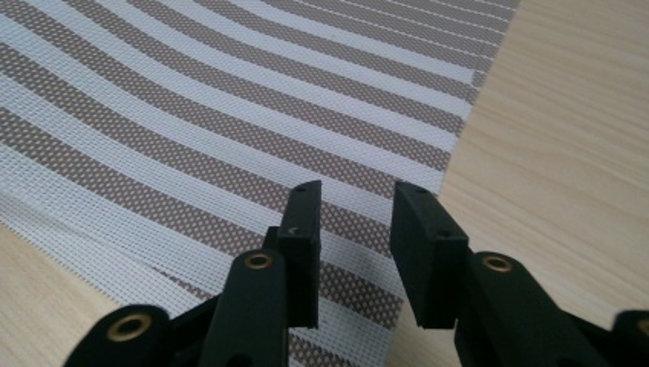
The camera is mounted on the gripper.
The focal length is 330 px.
**Find the mat and give the pixel.**
column 230, row 130

**Is it more than 30 centimetres from the camera to point column 184, row 94? (Y/N)**
N

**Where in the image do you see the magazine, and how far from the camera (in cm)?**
I can't find the magazine in this picture.

